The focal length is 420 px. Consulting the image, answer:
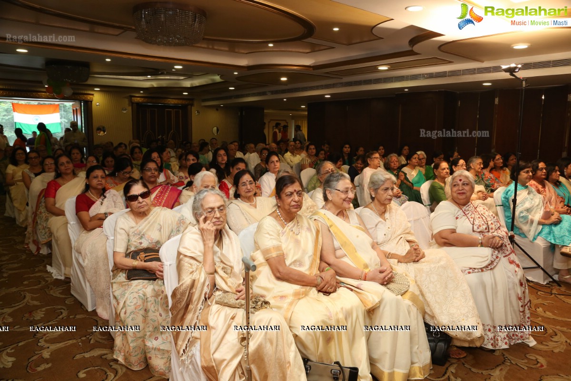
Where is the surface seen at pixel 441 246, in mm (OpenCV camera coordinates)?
(1249, 450, 3352)

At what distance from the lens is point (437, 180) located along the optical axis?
536 cm

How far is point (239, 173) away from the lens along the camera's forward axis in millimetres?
3770

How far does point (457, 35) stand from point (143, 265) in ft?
14.0

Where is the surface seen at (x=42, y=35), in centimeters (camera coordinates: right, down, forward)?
(-324, -206, 558)

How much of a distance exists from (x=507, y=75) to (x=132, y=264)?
265 inches

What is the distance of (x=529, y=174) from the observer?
14.8ft

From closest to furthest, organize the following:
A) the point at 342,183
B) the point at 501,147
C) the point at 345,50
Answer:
the point at 342,183 → the point at 345,50 → the point at 501,147

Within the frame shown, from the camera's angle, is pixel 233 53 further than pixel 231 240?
Yes

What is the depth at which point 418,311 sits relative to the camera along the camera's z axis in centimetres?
270

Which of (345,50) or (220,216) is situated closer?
(220,216)

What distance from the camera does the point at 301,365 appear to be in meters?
2.10

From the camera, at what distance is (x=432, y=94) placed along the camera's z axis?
908cm

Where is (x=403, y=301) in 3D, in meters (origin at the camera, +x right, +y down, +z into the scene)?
(0.75, 0.70, 2.66)

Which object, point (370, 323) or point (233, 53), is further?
point (233, 53)

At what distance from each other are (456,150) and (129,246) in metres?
8.49

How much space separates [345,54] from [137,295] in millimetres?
5590

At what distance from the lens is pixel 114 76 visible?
1130cm

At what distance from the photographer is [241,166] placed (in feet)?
15.4

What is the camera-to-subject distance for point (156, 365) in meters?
2.70

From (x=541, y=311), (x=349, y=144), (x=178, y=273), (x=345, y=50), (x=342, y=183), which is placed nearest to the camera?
(x=178, y=273)

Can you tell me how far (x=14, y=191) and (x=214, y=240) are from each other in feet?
19.4

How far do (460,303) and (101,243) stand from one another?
9.25ft
